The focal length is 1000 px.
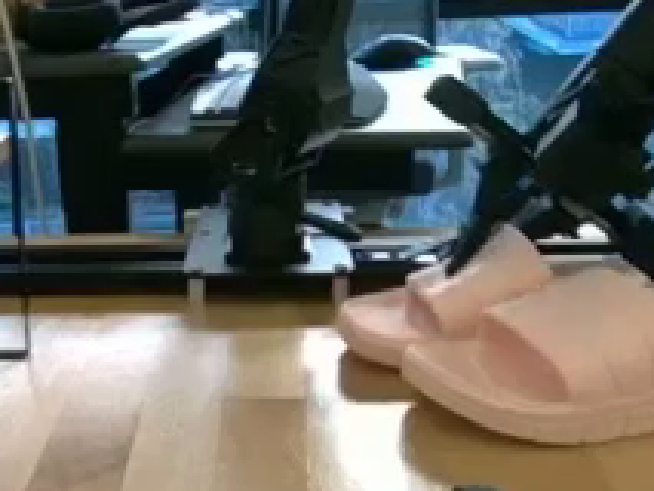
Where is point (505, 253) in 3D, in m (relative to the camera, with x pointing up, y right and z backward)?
(-0.006, 0.102, -0.630)

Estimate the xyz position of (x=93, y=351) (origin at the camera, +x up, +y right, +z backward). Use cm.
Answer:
(-7.0, -15.6, -65.2)

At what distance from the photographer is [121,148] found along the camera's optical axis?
1.101 meters

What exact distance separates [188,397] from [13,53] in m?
0.621

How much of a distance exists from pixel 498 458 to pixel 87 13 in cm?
78.4

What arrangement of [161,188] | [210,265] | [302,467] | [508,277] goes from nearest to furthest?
[302,467] → [508,277] → [210,265] → [161,188]

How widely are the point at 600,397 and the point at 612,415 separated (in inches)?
0.50

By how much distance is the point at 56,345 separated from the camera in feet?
2.154

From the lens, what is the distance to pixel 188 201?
1.141 m

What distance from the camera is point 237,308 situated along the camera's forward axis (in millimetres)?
740

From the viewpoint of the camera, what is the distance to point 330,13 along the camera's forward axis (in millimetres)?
707

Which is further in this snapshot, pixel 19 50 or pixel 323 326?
pixel 19 50

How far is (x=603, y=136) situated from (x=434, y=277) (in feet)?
0.397

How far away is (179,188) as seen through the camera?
112.2 centimetres

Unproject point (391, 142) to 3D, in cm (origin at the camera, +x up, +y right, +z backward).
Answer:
(10.9, 6.3, -112.9)

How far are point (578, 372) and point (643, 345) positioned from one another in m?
0.039

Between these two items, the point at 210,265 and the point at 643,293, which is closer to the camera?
the point at 643,293

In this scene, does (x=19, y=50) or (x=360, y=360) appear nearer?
(x=360, y=360)

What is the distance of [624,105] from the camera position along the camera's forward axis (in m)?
0.619

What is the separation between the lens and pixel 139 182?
1.115m

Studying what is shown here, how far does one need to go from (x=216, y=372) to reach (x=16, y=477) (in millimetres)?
171

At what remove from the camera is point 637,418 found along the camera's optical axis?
0.536m

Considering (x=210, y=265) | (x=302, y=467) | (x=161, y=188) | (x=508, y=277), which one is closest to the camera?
(x=302, y=467)
